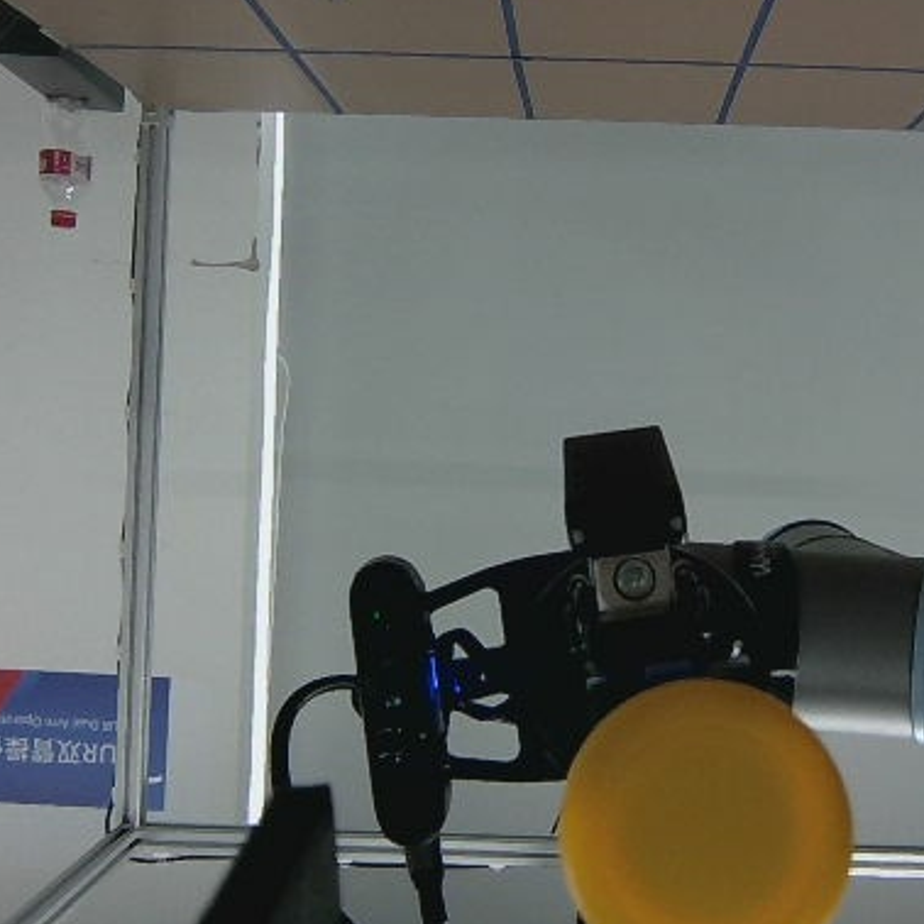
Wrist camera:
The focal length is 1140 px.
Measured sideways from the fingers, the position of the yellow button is 3 mm to the right.
